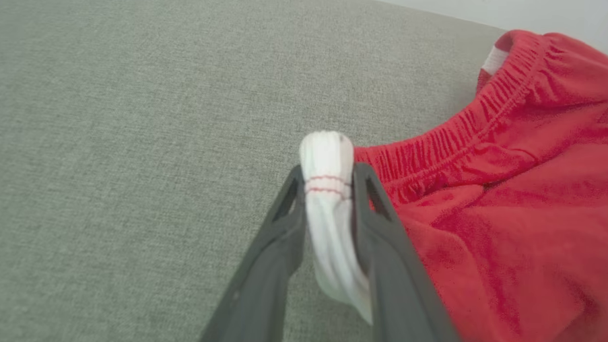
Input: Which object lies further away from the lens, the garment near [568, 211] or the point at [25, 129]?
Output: the point at [25, 129]
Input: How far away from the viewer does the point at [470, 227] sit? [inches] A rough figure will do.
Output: 5in
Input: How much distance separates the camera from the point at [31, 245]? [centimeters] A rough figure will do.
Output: 14cm
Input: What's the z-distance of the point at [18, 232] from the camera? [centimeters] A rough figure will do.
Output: 14cm
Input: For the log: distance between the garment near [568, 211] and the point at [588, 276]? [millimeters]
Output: 27mm
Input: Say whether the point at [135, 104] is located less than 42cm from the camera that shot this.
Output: yes
